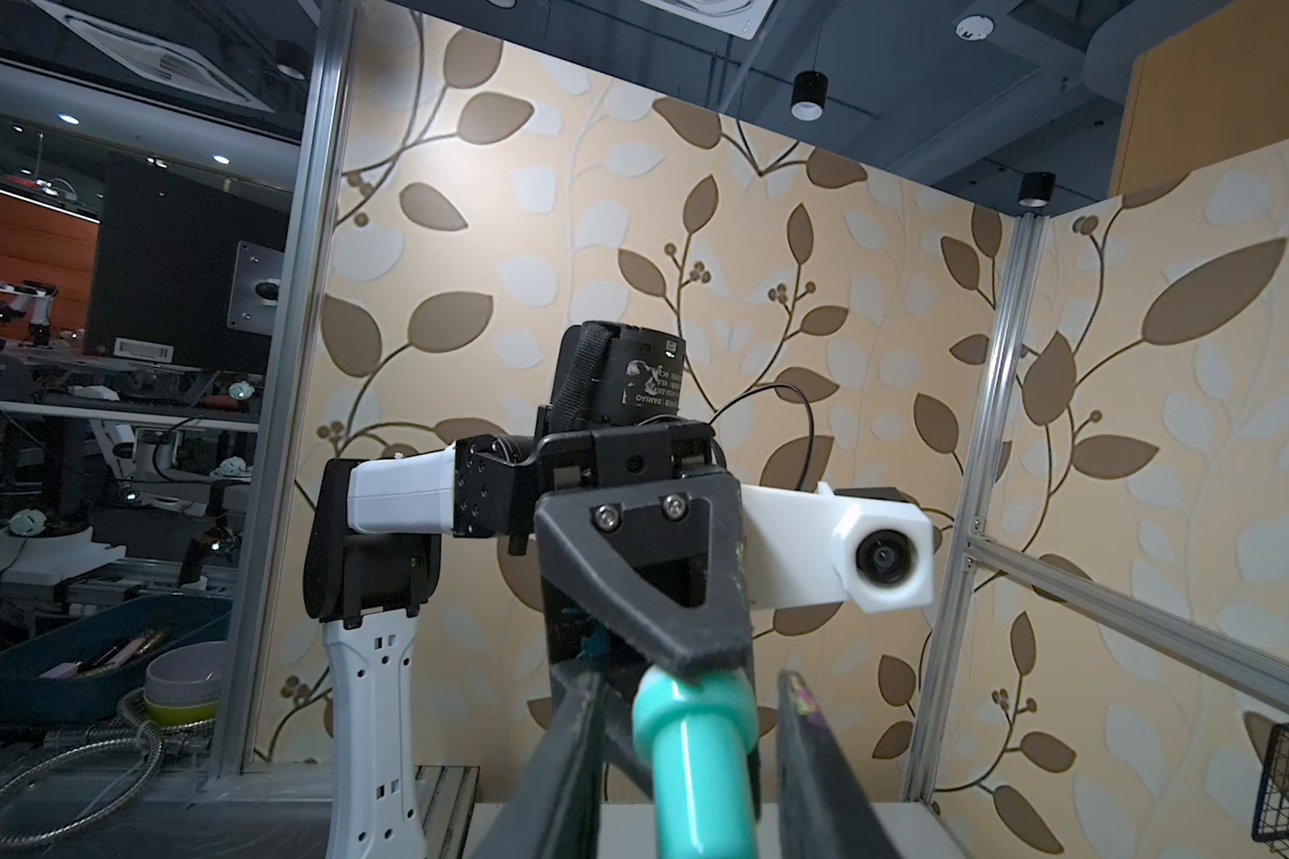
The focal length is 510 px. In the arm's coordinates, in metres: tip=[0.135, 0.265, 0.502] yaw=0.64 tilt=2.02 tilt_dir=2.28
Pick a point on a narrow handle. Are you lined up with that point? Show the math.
Narrow handle: at (700, 751)
Spot straight below the gripper: (685, 760)
Error right in the image: about 0.003 m
Error up in the image: about 0.002 m
Image right, in the arm's axes = (cos(yaw), sin(yaw)) = (cos(0.64), sin(0.64)) = (0.802, 0.597)
Image up, in the arm's axes = (-sin(yaw), cos(yaw)) = (-0.597, 0.802)
Move = error right * image right + error up * image up = 0.003 * (0.802, 0.597) + 0.002 * (-0.597, 0.802) = (0.001, 0.003) m
Target = tip + move = (0.135, 0.265) + (0.001, 0.003) = (0.136, 0.268) m
Distance to move = sqrt(0.001^2 + 0.003^2) = 0.003 m
Lined up (within 0.02 m)? 0.003 < 0.02, so yes
